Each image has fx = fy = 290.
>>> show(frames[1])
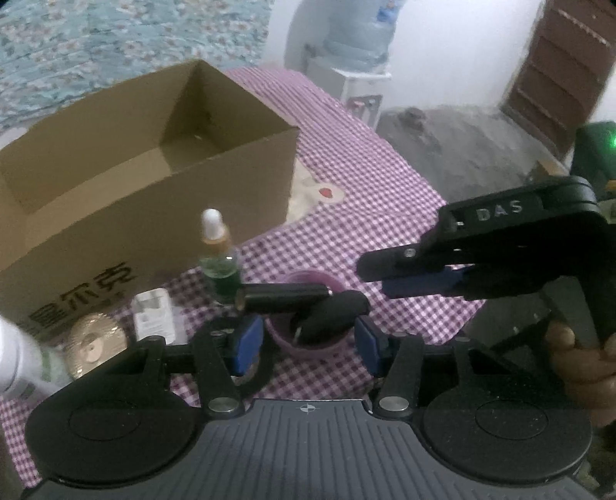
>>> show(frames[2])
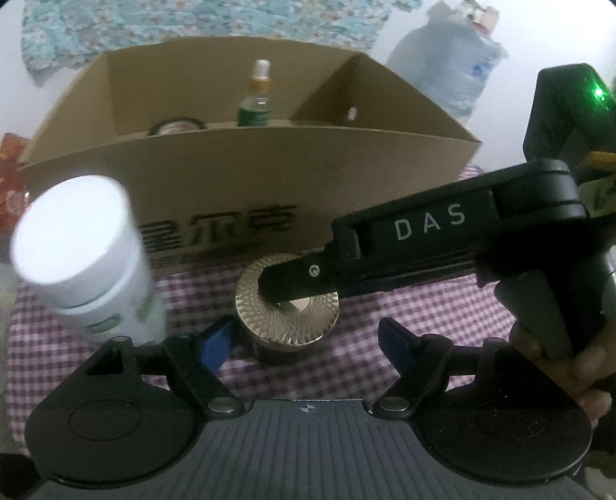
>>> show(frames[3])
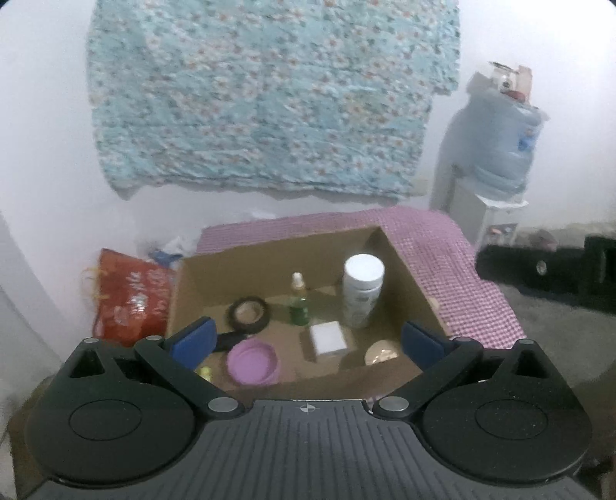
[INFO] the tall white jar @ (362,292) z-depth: 13.8 inches
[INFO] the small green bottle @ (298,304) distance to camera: 15.1 inches
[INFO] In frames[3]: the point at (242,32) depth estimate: 26.9 inches
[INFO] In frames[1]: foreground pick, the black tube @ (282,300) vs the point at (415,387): the point at (415,387)
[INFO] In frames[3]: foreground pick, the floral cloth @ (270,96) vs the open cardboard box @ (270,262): the open cardboard box
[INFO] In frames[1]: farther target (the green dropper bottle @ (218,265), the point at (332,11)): the point at (332,11)
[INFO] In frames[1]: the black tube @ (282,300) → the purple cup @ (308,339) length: 1.3 inches
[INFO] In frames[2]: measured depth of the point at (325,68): 11.8 inches
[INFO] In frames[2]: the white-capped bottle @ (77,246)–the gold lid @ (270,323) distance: 3.3 inches
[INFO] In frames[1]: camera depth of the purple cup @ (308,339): 7.8 inches
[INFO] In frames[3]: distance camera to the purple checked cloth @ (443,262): 20.0 inches
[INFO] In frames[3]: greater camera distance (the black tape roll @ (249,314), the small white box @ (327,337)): the black tape roll
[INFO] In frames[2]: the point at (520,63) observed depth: 36.3 inches
